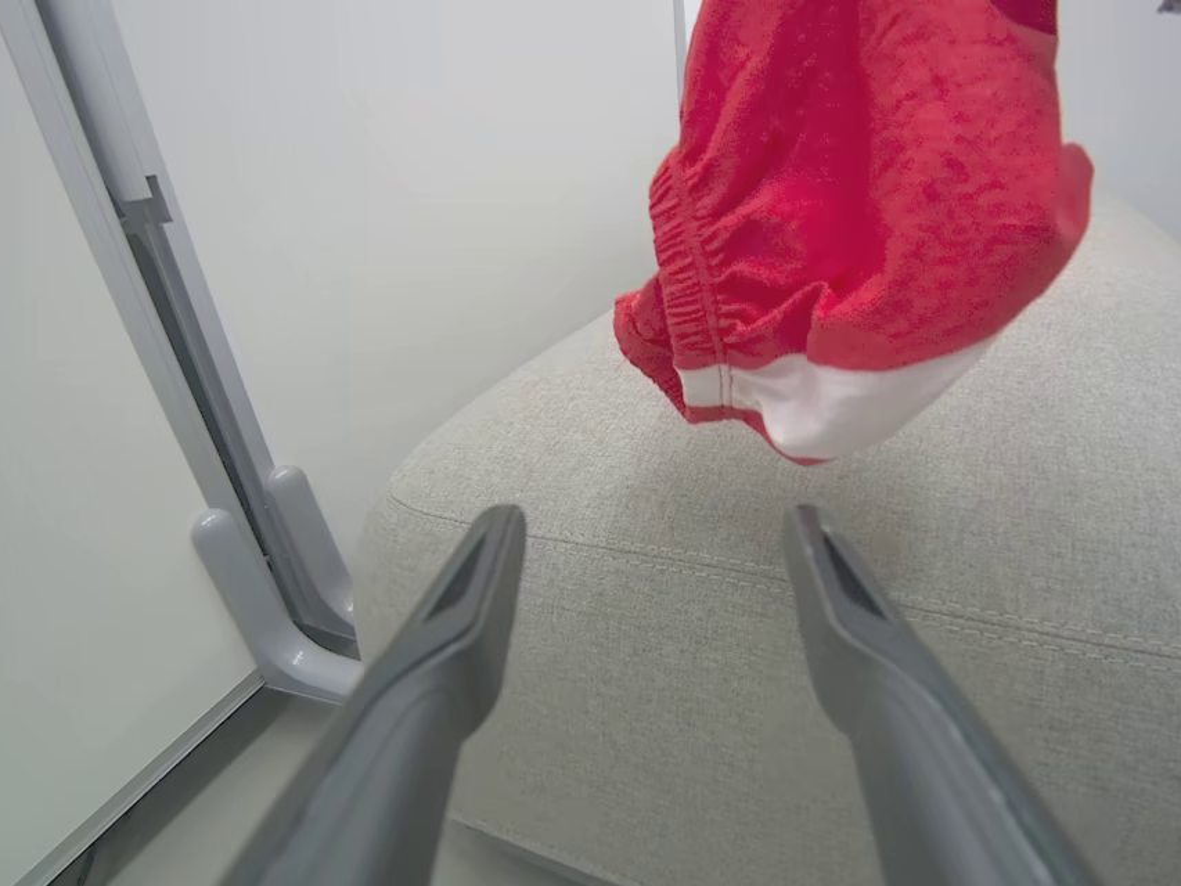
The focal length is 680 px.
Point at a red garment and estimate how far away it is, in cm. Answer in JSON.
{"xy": [874, 184], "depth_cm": 18.0}
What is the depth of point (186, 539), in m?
0.559
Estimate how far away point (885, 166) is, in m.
0.174
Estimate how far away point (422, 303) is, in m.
0.776
